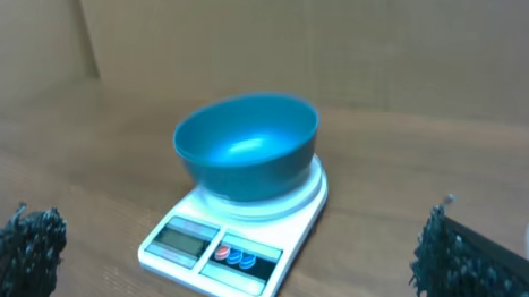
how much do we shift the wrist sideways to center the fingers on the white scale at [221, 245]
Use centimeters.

I'd say 2.5 centimeters left.

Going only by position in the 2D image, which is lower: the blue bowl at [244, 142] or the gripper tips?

The gripper tips are lower in the 2D image.

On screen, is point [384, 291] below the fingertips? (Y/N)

Y.

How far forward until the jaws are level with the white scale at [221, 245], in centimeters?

20.1 centimeters in the pointing direction.

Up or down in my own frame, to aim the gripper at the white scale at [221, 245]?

Go down.

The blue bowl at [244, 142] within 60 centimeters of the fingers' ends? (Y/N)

Y

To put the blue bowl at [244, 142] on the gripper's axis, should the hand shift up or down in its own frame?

It's down in the gripper's frame.

